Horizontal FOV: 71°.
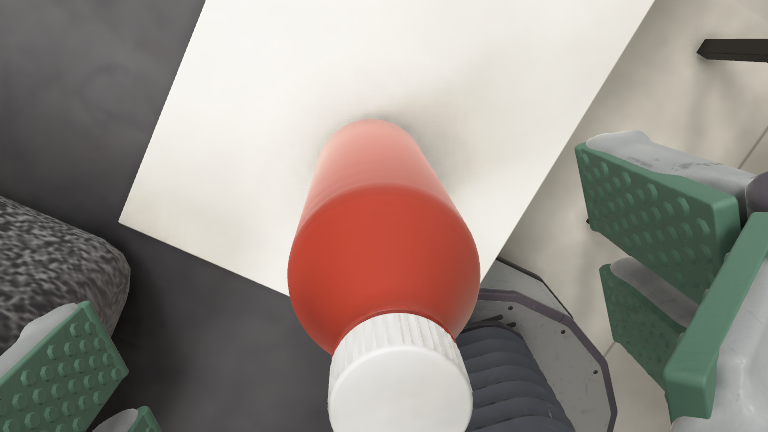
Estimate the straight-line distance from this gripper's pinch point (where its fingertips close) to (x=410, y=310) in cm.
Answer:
1.5

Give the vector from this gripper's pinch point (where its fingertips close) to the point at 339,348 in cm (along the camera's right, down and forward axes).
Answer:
(-0.6, 0.9, 0.8)

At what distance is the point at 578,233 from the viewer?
1.191 meters

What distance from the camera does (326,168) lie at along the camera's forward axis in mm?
244

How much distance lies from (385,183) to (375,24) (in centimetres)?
17.5

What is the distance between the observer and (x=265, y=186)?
352mm

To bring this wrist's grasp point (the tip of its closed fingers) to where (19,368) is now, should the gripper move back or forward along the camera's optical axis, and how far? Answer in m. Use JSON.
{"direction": "back", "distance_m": 0.030}

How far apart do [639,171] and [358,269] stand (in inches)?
3.41

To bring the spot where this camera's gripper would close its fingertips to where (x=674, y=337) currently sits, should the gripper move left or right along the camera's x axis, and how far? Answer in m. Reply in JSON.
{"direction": "right", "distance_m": 0.058}

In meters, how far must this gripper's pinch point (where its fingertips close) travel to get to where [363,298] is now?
0.024

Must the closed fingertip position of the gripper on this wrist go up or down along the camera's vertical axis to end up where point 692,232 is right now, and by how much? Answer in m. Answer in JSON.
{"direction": "up", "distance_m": 0.022}

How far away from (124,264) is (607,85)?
101.7 centimetres

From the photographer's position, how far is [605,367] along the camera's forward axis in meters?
0.997

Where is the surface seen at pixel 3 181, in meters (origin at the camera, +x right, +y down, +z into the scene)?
(-0.243, -0.022, 0.345)

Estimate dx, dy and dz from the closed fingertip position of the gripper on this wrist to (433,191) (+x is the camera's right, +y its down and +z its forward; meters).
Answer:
(0.023, -0.033, 0.066)

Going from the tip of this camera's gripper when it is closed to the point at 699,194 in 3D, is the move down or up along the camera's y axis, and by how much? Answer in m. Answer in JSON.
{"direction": "up", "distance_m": 0.027}

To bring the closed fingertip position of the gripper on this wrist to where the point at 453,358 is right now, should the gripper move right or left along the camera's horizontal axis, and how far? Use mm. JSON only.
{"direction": "right", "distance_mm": 21}

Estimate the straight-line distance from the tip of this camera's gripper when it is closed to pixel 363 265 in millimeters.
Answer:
33

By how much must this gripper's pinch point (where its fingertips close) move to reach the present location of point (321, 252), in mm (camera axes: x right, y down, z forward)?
(-15, -13, 44)

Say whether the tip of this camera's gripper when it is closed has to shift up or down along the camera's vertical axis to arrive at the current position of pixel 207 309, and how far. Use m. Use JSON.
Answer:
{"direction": "down", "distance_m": 0.042}
